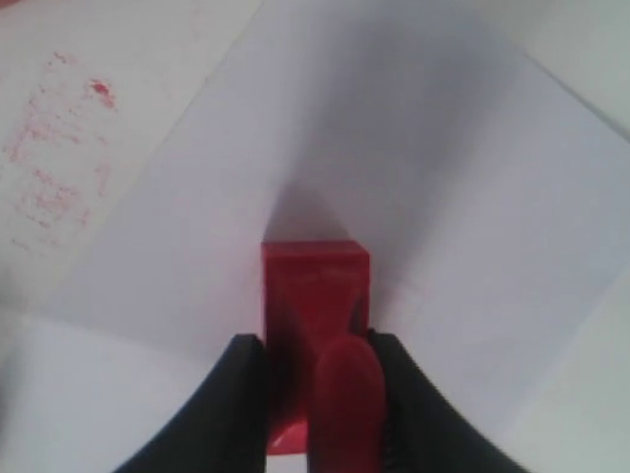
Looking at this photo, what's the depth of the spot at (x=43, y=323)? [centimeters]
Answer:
Roughly 12.9 cm.
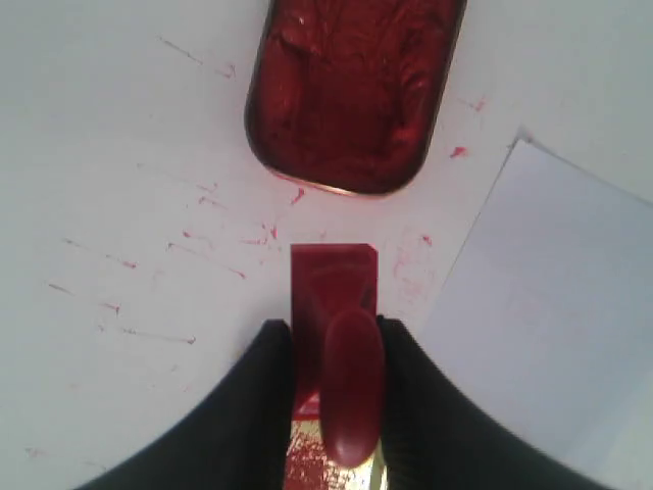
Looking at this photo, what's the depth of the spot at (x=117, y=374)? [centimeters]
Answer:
Roughly 24.8 cm.
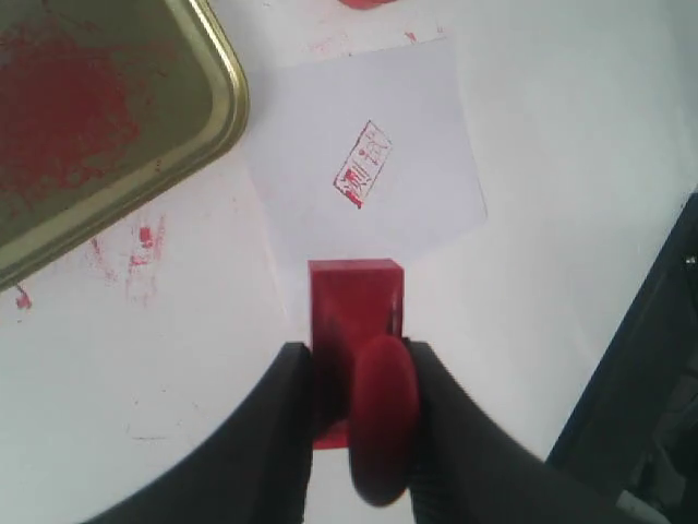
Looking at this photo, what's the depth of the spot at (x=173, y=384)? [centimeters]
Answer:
Roughly 19.8 cm.
